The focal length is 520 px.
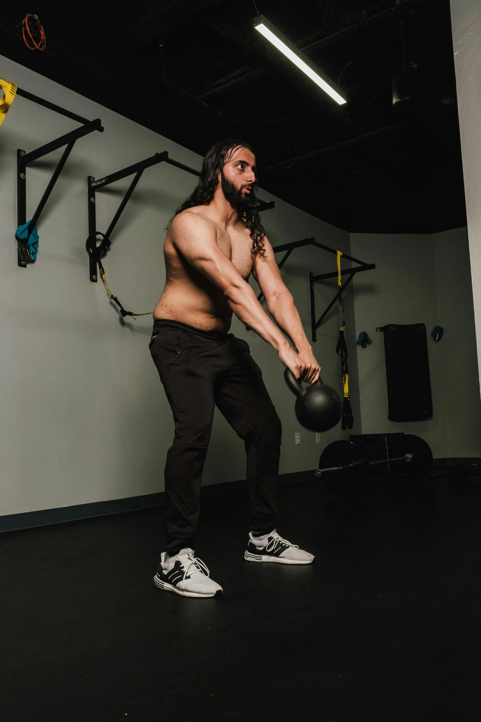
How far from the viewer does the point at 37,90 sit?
2801 mm

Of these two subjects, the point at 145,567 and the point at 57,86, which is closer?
the point at 145,567

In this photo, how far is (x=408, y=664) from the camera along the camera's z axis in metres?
0.96

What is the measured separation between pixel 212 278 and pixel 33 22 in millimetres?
1847

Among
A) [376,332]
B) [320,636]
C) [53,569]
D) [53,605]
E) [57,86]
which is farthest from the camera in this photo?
[376,332]

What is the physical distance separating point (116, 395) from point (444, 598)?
84.5 inches

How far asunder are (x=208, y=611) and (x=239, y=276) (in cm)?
91

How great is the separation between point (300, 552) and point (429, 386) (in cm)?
394

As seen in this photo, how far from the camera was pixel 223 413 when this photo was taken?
189 cm

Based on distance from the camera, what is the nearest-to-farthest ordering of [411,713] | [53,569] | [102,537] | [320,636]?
[411,713]
[320,636]
[53,569]
[102,537]

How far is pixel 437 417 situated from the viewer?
5387 millimetres

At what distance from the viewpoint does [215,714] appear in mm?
819

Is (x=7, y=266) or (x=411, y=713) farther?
(x=7, y=266)

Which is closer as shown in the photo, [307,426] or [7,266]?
[307,426]

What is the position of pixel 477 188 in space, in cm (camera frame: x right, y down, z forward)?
(71, -52, 157)

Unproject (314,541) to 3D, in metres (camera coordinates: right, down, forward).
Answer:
(0.29, 0.70, 2.03)

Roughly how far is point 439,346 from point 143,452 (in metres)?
3.65

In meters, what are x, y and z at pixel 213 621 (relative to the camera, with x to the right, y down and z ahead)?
(-0.06, 0.62, 1.23)

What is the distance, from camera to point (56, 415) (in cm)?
271

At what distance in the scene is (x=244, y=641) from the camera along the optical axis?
1.11 m

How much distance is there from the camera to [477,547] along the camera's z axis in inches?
72.4

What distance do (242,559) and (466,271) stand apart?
4.65 meters

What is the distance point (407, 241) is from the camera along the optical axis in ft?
18.5
